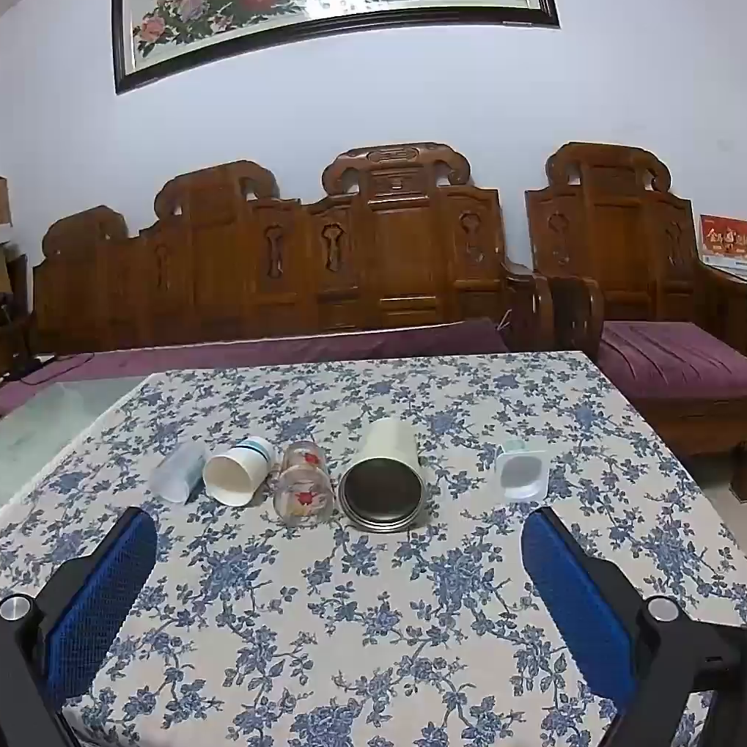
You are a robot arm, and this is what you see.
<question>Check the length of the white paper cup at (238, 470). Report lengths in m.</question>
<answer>I'd put the white paper cup at (238, 470) at 0.098 meters.</answer>
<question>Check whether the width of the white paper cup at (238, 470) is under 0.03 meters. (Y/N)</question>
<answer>N.</answer>
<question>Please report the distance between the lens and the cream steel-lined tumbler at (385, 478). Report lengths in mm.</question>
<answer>485 millimeters, roughly.</answer>
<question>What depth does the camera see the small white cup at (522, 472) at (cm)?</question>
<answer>It's about 47.1 centimeters away.</answer>
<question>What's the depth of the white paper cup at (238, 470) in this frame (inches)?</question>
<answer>It's roughly 20.6 inches from the lens.</answer>
